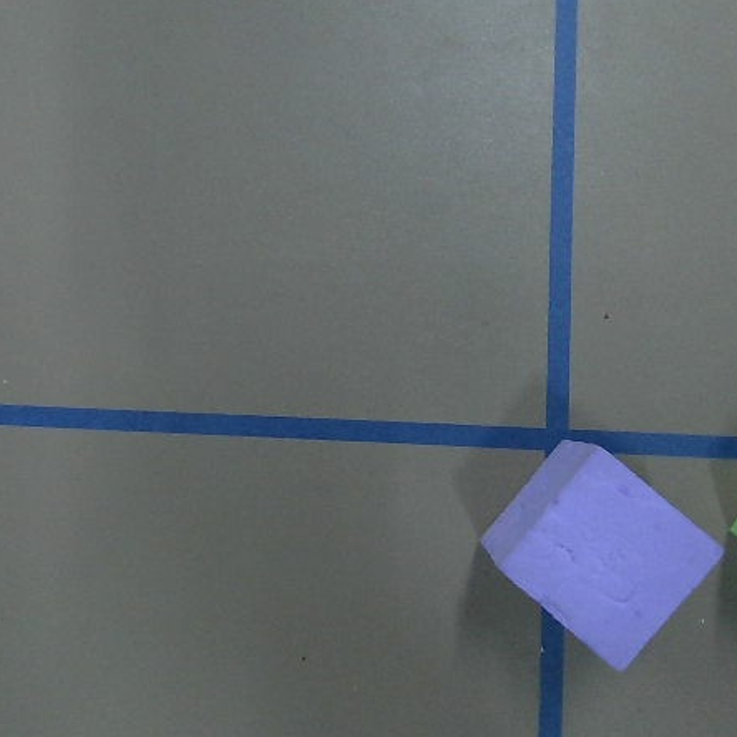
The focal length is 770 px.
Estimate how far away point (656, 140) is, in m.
0.356
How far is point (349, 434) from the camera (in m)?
0.357
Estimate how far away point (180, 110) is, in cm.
37.8
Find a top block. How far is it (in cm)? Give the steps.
Position in the image: (586, 538)
Endpoints: (548, 610), (650, 488)
Span in pixels = √((650 - 548)² + (610 - 488)²) = 159 px
Real span ≈ 6.0 cm
Depth = focal length · real span / span in pixels = 770 · 6.0 / 159 = 29.1 cm
